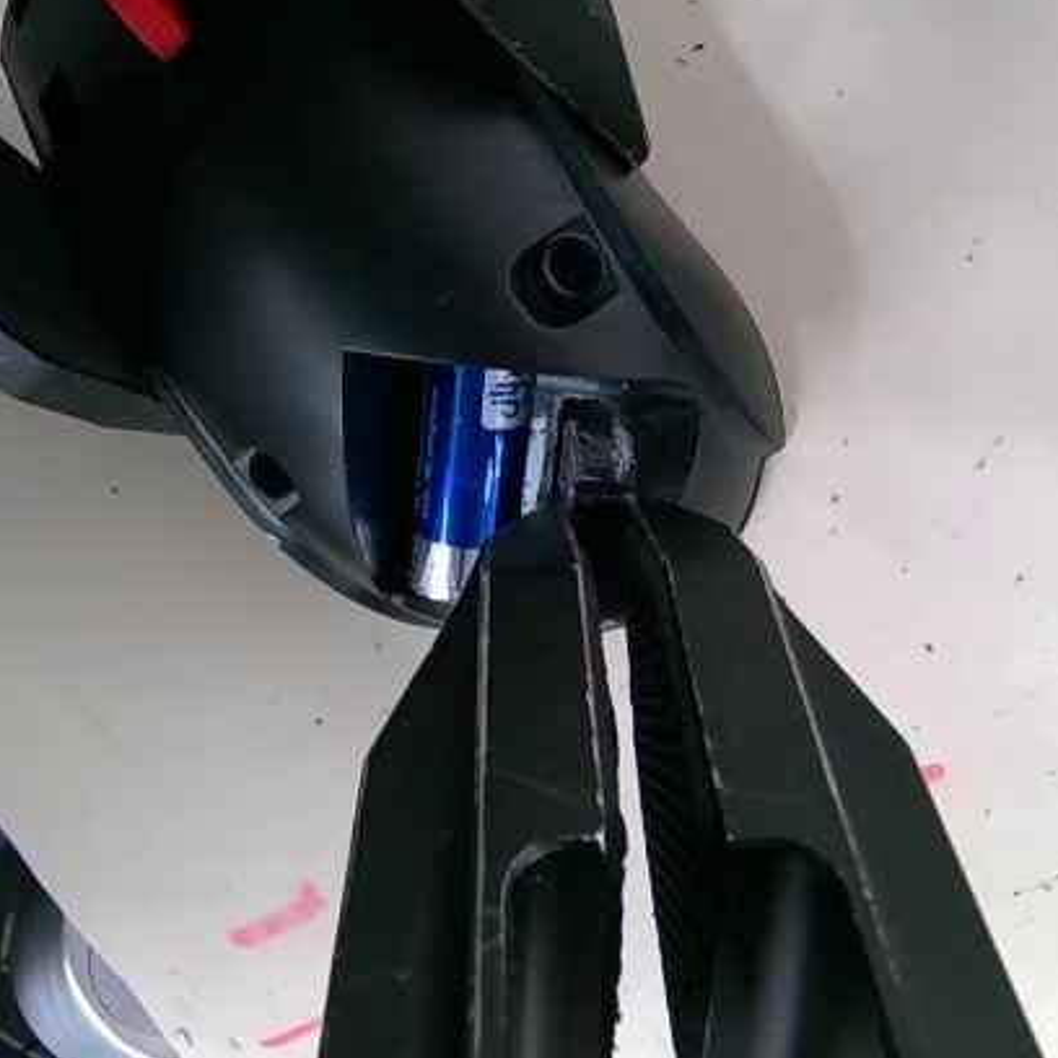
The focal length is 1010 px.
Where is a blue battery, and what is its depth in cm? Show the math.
Position in the image: (475, 426)
Opposite edges: (419, 480), (520, 488)
Apparent size = sqrt((520 - 419)^2 + (488 - 480)^2) = 101 px
Actual size: about 1.2 cm
Depth = focal length * actual size / apparent size = 1010 * 1.2 / 101 = 12.0 cm
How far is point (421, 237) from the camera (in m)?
0.10
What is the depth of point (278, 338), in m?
0.10
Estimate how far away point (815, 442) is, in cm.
12.2
